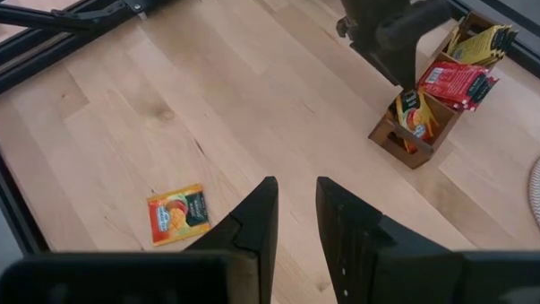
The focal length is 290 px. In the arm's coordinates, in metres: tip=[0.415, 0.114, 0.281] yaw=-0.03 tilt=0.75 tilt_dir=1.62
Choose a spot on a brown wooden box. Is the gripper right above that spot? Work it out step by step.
Brown wooden box: pixel (388, 130)
Going straight down, the gripper lands at: (300, 239)
Error right in the image ≈ 0.119 m
Error up in the image ≈ 0.134 m
Image right, in the arm's axes = (cos(yaw), sin(yaw)) = (cos(-0.03), sin(-0.03)) = (1.000, -0.030)
Image up, in the arm's axes = (-sin(yaw), cos(yaw)) = (0.030, 1.000)
Move = error right × image right + error up × image up = 0.119 × (1.000, -0.030) + 0.134 × (0.030, 1.000) = (0.123, 0.130) m
Target = tip + move = (0.415, 0.114) + (0.123, 0.130) = (0.538, 0.244) m
Length of the move = √(0.123² + 0.130²) = 0.179 m
Lined up (within 0.02 m)? 0.179 ≥ 0.02, so no
